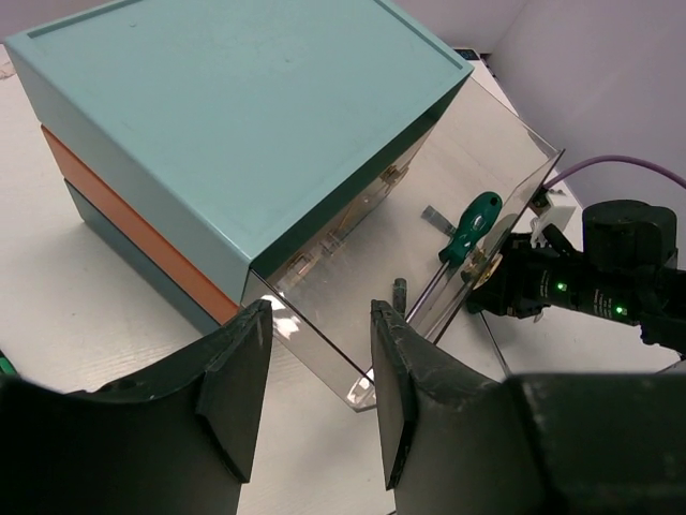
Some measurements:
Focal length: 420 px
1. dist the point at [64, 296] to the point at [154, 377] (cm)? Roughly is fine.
My estimate is 44 centimeters.
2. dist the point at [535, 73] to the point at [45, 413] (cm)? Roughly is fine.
My estimate is 99 centimeters.
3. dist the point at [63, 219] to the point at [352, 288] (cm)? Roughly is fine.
My estimate is 35 centimeters.
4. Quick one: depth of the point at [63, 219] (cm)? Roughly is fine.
Depth: 47 centimeters.
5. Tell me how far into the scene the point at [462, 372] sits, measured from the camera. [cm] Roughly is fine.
8 centimeters or so.
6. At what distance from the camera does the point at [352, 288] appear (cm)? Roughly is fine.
Maybe 54 centimeters.
